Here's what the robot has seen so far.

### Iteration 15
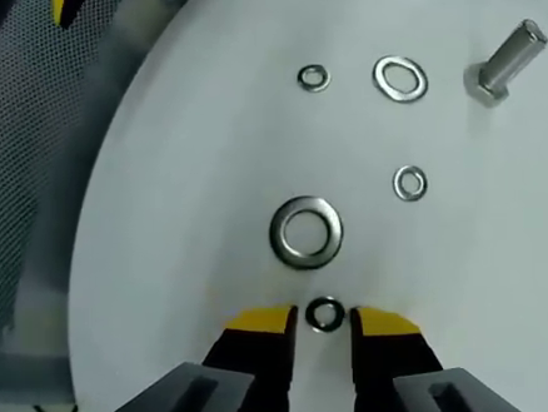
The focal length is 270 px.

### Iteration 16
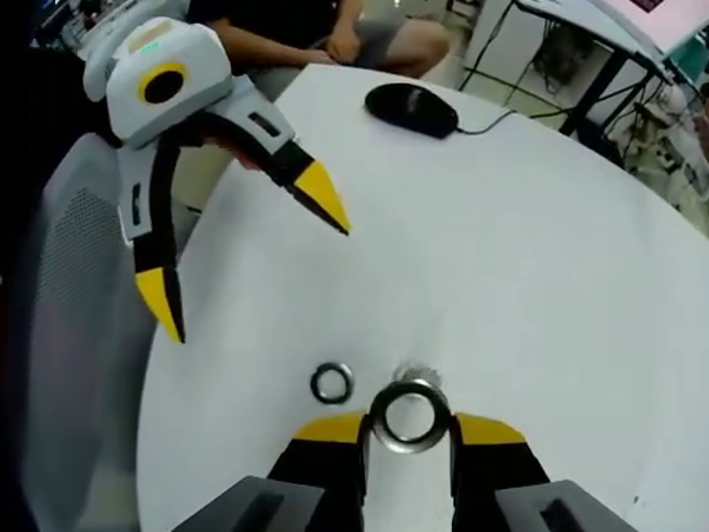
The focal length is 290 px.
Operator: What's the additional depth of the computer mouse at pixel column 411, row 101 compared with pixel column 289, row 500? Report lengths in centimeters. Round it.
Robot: 24 centimeters
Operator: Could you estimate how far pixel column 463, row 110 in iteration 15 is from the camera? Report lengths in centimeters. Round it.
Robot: 13 centimeters
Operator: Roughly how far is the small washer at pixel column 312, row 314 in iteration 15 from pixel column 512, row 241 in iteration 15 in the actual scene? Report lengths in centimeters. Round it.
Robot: 13 centimeters
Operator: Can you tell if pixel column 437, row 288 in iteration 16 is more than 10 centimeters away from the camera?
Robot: Yes
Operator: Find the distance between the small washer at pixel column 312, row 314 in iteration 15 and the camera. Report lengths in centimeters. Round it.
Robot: 12 centimeters
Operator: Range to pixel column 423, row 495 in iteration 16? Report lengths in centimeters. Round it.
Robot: 18 centimeters
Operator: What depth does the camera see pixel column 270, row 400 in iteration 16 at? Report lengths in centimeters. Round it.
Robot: 22 centimeters
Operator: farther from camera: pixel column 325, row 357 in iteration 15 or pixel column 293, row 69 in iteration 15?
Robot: Pixel column 293, row 69 in iteration 15
